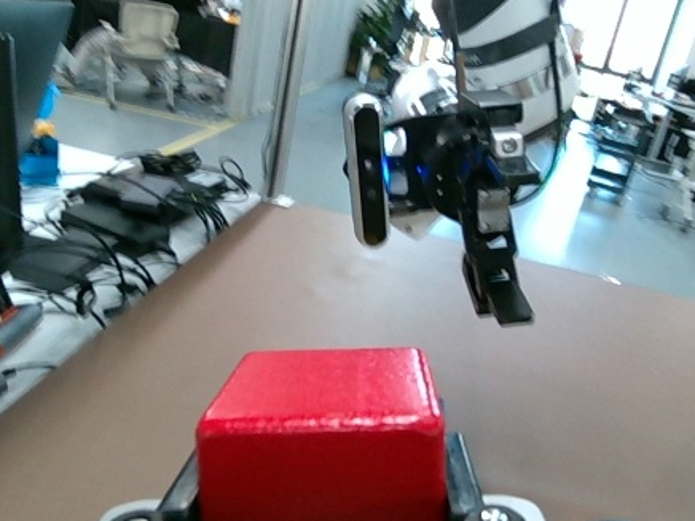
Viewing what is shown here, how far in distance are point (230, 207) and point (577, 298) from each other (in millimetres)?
744

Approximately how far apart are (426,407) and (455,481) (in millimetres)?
17

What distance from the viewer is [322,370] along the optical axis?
15.5cm

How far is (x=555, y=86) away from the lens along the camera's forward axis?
1.595 feet

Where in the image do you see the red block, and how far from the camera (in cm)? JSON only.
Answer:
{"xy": [319, 481], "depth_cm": 12.8}

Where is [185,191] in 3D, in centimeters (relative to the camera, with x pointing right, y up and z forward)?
(-32.3, 13.8, 124.6)

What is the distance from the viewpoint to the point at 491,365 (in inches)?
36.72

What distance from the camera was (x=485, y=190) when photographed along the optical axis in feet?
1.47

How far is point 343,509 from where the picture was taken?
12.8 cm

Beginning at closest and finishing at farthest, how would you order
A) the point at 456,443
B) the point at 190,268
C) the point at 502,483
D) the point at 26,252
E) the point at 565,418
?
the point at 456,443
the point at 502,483
the point at 565,418
the point at 26,252
the point at 190,268

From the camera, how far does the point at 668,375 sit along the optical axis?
1.00 metres

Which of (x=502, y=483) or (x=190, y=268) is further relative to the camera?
(x=190, y=268)

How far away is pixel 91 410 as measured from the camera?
2.292ft

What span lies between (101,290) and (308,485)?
88.0 cm

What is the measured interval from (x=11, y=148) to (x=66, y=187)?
0.35 metres

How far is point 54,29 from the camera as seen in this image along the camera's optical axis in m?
1.08

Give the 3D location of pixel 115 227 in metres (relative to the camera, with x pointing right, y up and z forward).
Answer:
(-0.406, 0.059, 1.097)

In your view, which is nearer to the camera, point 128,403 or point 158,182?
point 128,403
